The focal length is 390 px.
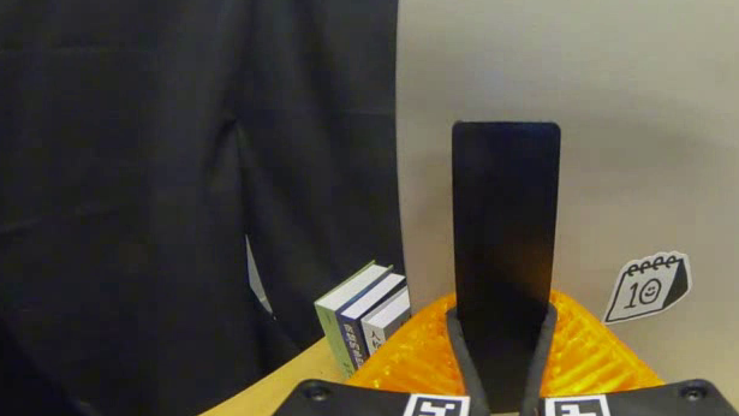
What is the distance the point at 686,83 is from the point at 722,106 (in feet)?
0.073

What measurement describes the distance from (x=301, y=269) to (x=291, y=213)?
0.457ft

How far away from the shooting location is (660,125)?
4.62 inches

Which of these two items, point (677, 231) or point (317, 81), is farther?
point (317, 81)

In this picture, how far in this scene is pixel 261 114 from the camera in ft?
2.542

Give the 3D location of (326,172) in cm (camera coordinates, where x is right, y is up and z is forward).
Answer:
(-8.3, 7.2, 74.3)

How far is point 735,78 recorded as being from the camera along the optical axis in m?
0.100

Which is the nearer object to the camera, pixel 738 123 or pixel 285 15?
pixel 738 123

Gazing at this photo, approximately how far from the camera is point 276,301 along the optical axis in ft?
2.959

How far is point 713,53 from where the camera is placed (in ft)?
0.325

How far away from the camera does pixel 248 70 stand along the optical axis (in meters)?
0.765

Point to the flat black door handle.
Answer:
[506, 227]

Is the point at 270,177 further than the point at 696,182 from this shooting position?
Yes

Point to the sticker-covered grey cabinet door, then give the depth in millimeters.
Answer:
(684, 83), 108 millimeters

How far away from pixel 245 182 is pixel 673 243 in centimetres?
81.8

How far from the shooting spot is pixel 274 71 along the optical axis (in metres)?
0.724

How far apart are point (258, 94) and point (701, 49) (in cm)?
77.8

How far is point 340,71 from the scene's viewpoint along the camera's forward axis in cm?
65.8

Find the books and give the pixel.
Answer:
[357, 312]

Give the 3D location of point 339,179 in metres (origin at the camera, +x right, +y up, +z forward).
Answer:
(-0.057, 0.057, 0.736)
